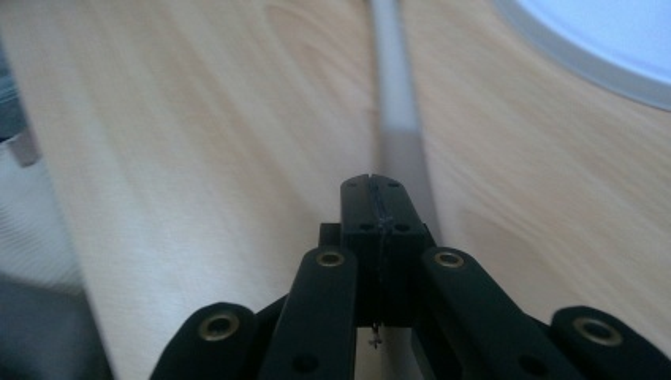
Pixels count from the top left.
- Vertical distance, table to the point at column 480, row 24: 0 mm
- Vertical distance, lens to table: 119 mm
